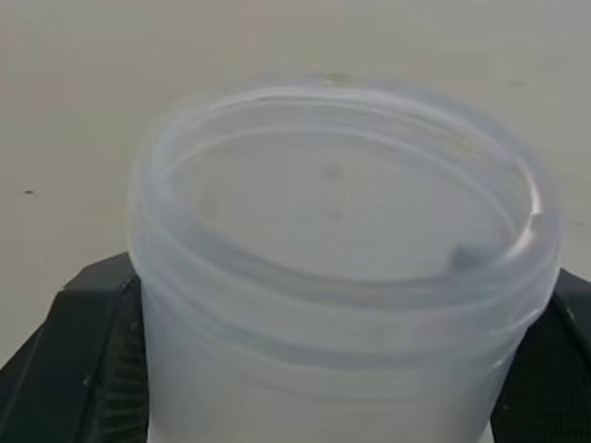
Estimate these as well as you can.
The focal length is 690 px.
**Question:** How far does the spot at (x=423, y=165) lie from the point of view of this shot? In cm, please.
**Answer:** About 9.3 cm.

**Question:** The spot at (x=325, y=172) and the spot at (x=134, y=438): which is further from the camera?
**Answer:** The spot at (x=325, y=172).

**Question:** distance from camera to the spot at (x=261, y=120)? In cm, please.
**Answer:** About 9.6 cm.

**Question:** I'd like the distance from the camera to the spot at (x=287, y=94). In cm, please.
**Answer:** About 9.8 cm.

**Question:** Depth to the spot at (x=402, y=112), please. In cm, please.
**Answer:** About 9.5 cm.

**Question:** From where this photo was taken, how far away is the spot at (x=310, y=92)? In cm, please.
**Answer:** About 9.8 cm.

**Question:** How far is it from the spot at (x=287, y=94) over to the spot at (x=402, y=112)? In cm, please.
**Answer:** About 1.6 cm.

